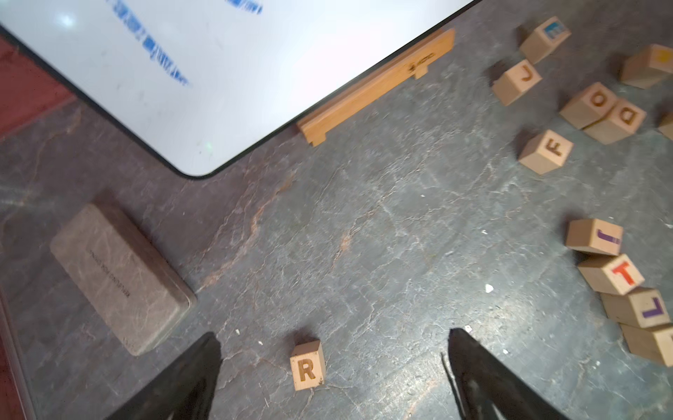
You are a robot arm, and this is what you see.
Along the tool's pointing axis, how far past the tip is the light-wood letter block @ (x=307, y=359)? 8.4 centimeters.
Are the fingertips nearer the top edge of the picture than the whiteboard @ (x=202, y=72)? No.
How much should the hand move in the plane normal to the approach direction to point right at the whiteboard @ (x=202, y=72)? 10.2 centimeters to the left, then 9.4 centimeters up.
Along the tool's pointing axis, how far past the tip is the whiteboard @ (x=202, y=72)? 14.6 centimeters.
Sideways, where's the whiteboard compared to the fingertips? 10.2 centimeters to the left.
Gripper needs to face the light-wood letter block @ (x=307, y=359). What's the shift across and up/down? 2.7 centimeters to the left, then 14.4 centimeters down.
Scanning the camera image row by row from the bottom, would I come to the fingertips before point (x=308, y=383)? No.
